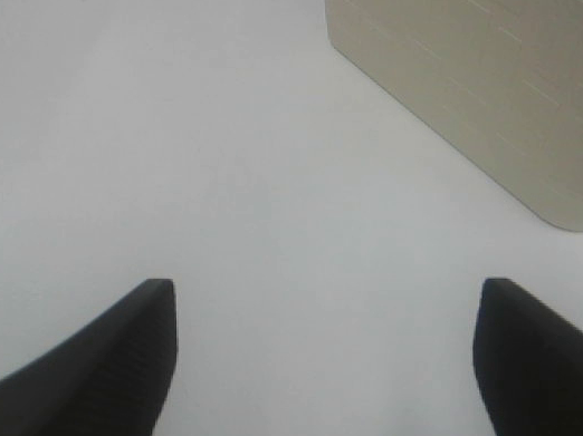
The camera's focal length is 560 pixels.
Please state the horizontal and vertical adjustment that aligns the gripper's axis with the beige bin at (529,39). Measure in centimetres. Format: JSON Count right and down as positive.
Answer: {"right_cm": 12.7, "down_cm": -2.8}
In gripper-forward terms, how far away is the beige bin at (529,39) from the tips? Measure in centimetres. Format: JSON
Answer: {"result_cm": 23.7}
